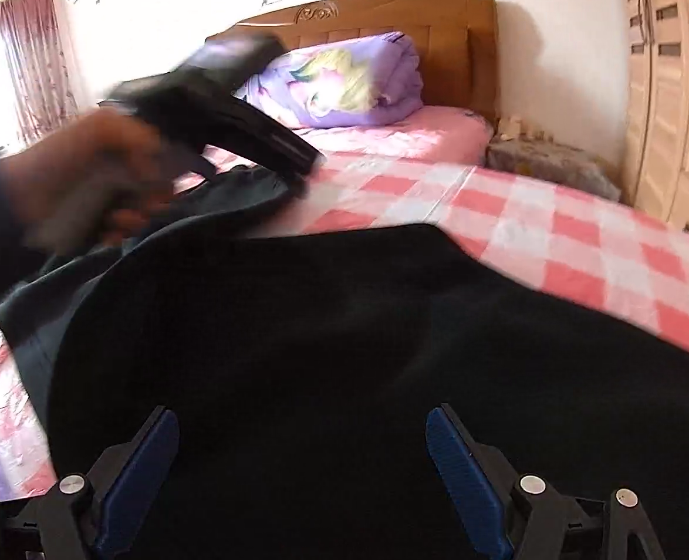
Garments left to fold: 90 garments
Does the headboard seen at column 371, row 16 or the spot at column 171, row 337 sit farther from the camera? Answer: The headboard seen at column 371, row 16.
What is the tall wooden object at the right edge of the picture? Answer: It is a light wooden cabinet or wardrobe.
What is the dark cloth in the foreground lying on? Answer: The dark cloth is lying on a red and white checked cover.
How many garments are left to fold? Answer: 90 garments
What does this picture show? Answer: It shows a bedroom where a hand holds a blurry dark gripper-like device over black fabric, with a bed in the background.
